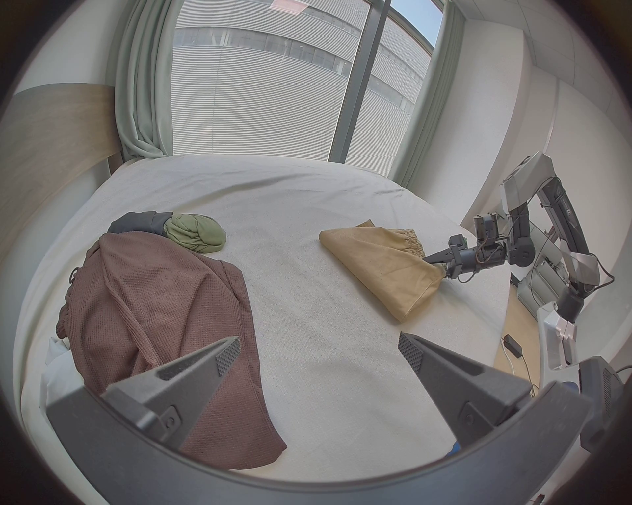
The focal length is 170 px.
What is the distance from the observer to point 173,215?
0.280m

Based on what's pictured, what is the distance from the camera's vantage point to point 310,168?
0.966 meters

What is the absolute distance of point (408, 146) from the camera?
4.849ft

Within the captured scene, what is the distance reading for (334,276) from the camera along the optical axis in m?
0.327

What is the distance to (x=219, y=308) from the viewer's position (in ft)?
0.661

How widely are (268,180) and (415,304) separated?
62.3 centimetres

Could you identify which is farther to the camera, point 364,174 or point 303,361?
point 364,174

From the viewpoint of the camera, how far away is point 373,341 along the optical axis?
23.8cm

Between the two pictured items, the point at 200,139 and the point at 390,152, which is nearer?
the point at 200,139

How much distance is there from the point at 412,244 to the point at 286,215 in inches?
13.42

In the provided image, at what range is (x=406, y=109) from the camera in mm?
1277

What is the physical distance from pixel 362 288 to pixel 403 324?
101 mm

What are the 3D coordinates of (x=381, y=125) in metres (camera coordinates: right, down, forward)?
(0.618, -1.206, 1.322)

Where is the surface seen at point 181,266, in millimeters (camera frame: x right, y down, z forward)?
(-202, 21, 215)

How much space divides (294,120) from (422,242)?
1240 millimetres

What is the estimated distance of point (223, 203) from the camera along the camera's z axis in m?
0.436

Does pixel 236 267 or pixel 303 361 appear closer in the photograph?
pixel 303 361

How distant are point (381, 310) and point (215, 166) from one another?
875mm

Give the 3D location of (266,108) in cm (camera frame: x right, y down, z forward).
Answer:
(-34.3, -100.8, 94.6)

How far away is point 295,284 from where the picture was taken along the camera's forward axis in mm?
292

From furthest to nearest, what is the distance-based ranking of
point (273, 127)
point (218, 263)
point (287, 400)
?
point (273, 127) → point (218, 263) → point (287, 400)

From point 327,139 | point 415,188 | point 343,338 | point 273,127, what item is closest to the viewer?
point 343,338

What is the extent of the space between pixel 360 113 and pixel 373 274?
1.545 metres
